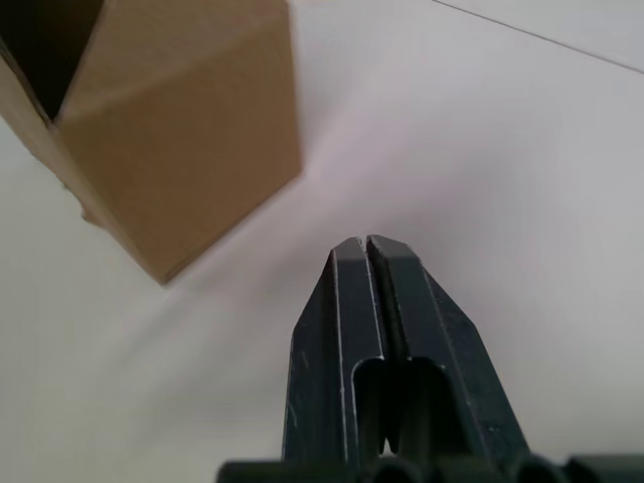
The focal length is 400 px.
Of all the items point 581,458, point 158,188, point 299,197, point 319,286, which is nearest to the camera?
point 581,458

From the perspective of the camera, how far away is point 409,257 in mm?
77

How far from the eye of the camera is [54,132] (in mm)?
81

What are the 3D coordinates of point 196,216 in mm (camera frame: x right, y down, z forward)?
(-42, -8, 131)

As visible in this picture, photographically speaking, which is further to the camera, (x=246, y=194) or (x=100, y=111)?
(x=246, y=194)

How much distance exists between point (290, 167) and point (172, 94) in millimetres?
66

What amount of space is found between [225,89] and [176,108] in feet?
0.053

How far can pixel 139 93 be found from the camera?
9.0 centimetres

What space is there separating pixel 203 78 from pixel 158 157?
0.93 inches

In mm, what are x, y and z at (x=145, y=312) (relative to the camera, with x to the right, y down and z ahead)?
(-59, 24, 129)

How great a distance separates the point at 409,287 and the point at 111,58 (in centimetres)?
7.8

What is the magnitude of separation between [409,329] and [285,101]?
9.8 centimetres

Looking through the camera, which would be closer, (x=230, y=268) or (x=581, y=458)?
(x=581, y=458)

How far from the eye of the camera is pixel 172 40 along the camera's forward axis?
0.301 ft

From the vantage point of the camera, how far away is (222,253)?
14.4cm

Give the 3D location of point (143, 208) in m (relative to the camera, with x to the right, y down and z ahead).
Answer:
(-0.051, -0.009, 0.111)

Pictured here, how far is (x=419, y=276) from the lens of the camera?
0.072 m

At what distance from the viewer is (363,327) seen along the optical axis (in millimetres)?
62

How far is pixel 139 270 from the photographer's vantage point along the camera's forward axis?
14.0 centimetres

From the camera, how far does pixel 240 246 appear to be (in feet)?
0.479

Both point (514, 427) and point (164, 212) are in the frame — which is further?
point (164, 212)

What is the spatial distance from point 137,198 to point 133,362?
0.164ft

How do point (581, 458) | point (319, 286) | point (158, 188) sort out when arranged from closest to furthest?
point (581, 458)
point (319, 286)
point (158, 188)
